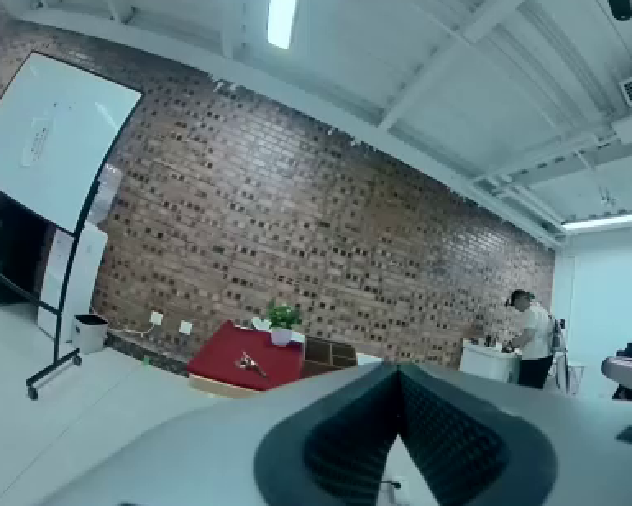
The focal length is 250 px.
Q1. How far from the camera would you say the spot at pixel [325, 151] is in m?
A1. 2.71 meters

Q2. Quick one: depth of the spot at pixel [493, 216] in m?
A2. 3.19 meters

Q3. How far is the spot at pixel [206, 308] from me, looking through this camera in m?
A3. 2.42 meters

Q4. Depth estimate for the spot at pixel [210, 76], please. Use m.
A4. 2.53 meters

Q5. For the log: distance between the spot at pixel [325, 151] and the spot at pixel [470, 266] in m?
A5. 2.48 meters

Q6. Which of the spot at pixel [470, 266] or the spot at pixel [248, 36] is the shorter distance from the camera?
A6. the spot at pixel [248, 36]

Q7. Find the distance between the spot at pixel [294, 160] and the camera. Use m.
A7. 2.64 meters

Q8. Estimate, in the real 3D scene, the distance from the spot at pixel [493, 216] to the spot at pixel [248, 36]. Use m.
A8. 4.24 meters

